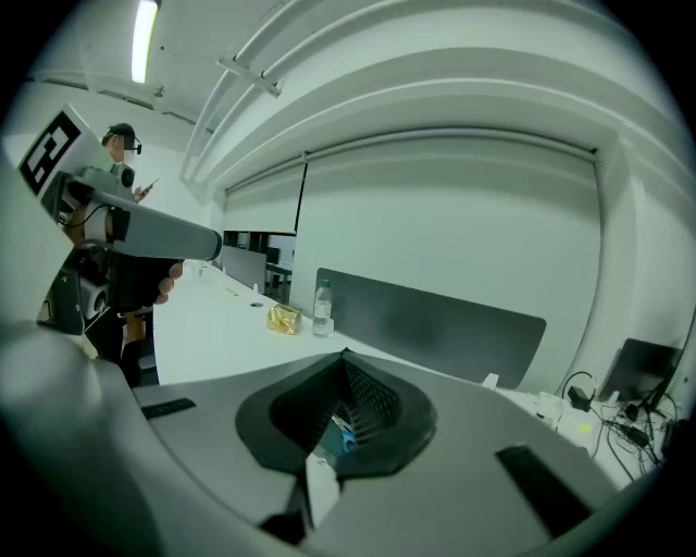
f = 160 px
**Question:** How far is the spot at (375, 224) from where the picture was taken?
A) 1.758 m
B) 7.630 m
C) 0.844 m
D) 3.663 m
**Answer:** C

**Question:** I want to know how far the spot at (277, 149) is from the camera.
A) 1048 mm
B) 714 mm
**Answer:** A

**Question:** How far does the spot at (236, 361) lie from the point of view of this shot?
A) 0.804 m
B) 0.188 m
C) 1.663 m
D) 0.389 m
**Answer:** D

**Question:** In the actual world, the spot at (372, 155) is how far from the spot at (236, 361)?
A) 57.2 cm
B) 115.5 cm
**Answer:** B

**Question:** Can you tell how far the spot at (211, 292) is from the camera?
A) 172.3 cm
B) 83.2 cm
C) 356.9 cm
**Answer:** B

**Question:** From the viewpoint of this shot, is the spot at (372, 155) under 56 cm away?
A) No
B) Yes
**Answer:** A

